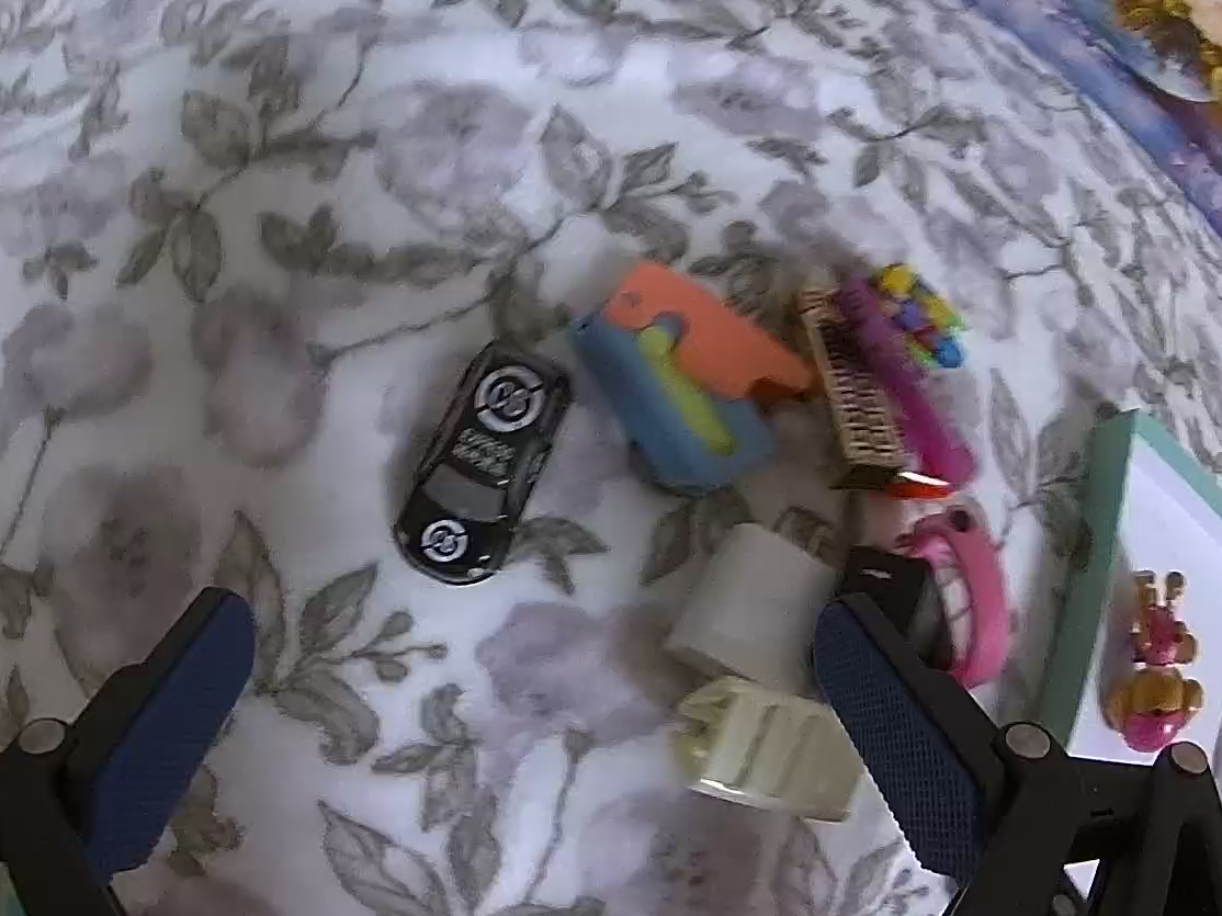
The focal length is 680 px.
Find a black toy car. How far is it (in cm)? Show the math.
Position in the image: (483, 462)
Edge pixels: (434, 577), (529, 352)
Size in pixels = sqrt((529 - 434)**2 + (577 - 352)**2) = 244 px
True size ~ 6.8 cm
Depth = focal length * true size / size in pixels = 680 * 6.8 / 244 = 19.0 cm
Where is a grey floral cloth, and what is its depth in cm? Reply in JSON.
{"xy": [99, 298], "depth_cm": 20.6}
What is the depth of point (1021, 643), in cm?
20.1
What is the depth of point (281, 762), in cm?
16.7
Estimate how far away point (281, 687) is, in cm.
17.5
